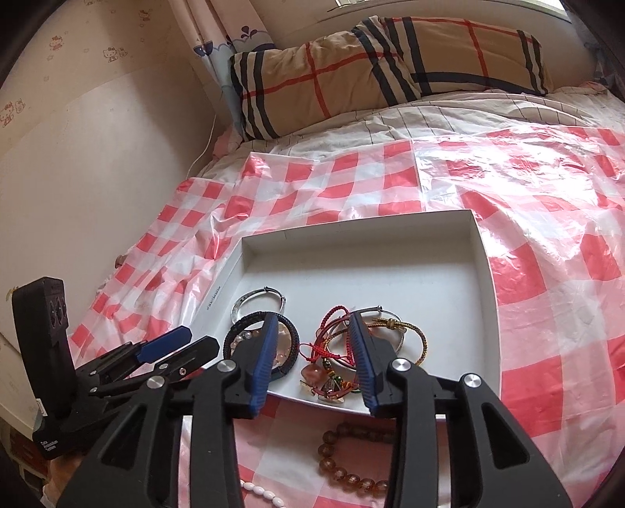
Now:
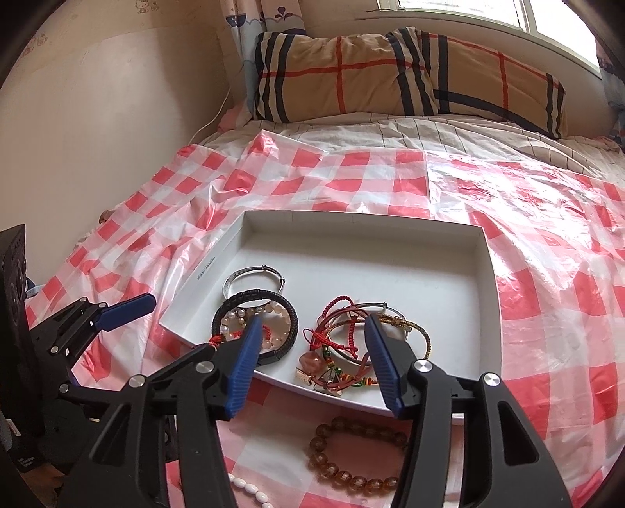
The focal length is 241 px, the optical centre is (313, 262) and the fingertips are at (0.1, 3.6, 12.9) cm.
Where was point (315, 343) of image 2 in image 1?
[315, 356]
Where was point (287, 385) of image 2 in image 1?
[292, 399]
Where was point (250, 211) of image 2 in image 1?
[247, 237]
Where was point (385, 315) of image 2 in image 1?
[380, 318]
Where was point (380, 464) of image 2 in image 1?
[385, 465]
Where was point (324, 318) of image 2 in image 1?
[321, 330]
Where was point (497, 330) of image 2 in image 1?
[494, 318]
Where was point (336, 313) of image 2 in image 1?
[332, 323]
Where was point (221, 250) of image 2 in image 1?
[225, 279]
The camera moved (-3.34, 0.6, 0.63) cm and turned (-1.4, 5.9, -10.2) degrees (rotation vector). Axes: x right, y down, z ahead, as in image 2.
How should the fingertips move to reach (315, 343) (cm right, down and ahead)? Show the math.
Match in image 1: (315, 356)
Lens distortion: small
Without the rotation = (315, 356) rotated by (1.4, -5.9, 10.2) degrees = (274, 347)
Shift in x = 274 - 315 = -41 px
Pixels from centre = 274 - 313 = -39 px
Depth = (focal length · move right - pixels from centre · move ahead) / shift = (241 · (-3.34) - (-39) · 0.63) / (-41) = (-804.94 - (-24.57)) / (-41) = -780.37 / (-41) = 19.0 cm
Right of the camera ≈ 0.2 cm
Down from the camera ≈ 6.6 cm
Offset = (right, down, depth) - fingertips = (0.2, 6.6, 19.0) - (0.1, 3.6, 12.9) = (0.1, 3.0, 6.1) cm
Between the fingers? no
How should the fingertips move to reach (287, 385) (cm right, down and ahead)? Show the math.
Match in image 1: (292, 399)
Lens distortion: too large to triangulate
Depth by eye ≈ 14.5 cm
Right of the camera ≈ -1.8 cm
Down from the camera ≈ 8.2 cm
Offset = (right, down, depth) - fingertips = (-1.8, 8.2, 14.5) - (0.1, 3.6, 12.9) = (-1.9, 4.6, 1.6) cm
Between the fingers? no
